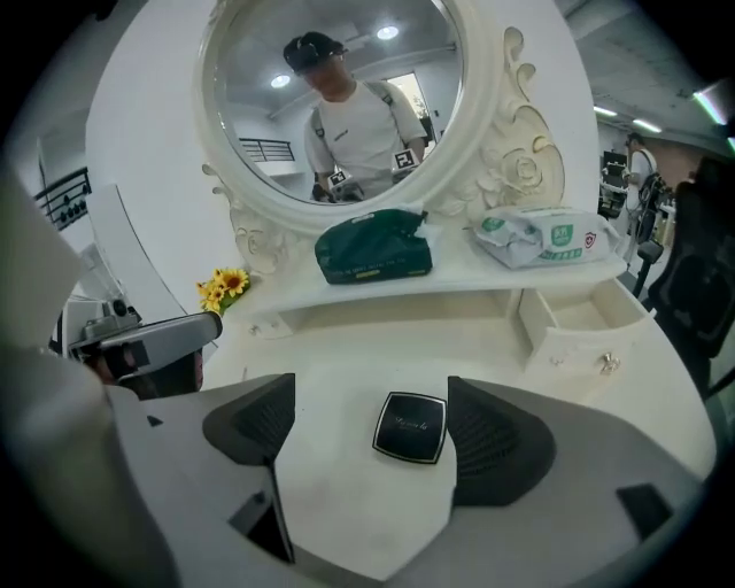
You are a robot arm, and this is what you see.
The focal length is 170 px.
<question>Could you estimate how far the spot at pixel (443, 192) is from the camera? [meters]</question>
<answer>0.217 meters or so.</answer>
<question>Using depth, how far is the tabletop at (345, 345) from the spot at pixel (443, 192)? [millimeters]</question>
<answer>Around 281 millimeters.</answer>
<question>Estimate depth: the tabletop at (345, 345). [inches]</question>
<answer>Roughly 11.1 inches.</answer>
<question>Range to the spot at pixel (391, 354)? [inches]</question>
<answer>9.4 inches, roughly.</answer>
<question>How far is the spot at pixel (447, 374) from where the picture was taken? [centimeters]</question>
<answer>I'd say 18.7 centimeters.</answer>
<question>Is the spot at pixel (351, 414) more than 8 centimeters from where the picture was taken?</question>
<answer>Yes.</answer>
